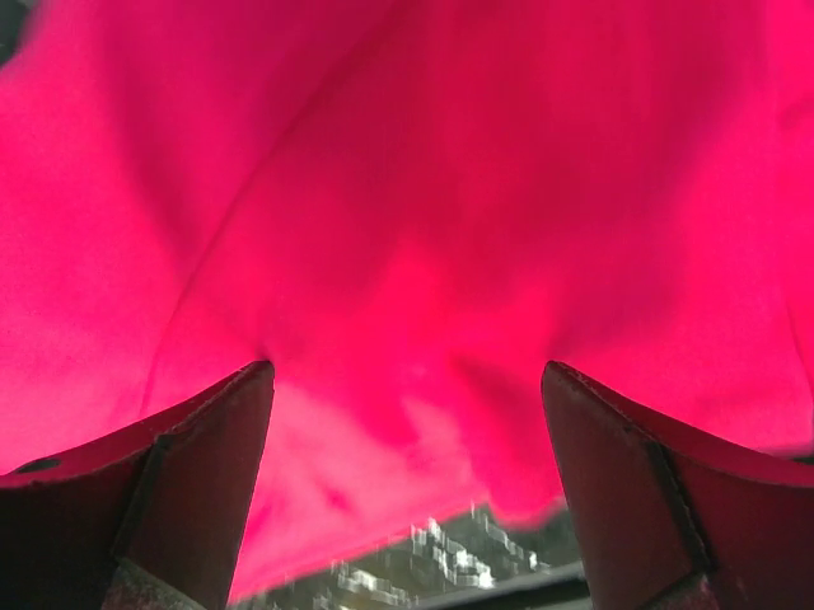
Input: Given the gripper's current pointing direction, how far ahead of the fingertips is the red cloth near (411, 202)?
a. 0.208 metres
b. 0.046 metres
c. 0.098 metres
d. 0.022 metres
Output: d.
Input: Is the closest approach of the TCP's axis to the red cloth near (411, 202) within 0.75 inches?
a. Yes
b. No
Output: b.
